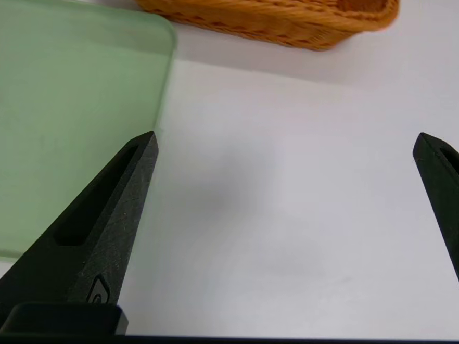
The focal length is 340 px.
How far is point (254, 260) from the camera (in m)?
0.31
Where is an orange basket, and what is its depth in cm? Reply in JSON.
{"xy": [273, 16], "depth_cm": 30.4}
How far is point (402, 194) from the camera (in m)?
0.35
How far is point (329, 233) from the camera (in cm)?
32.8
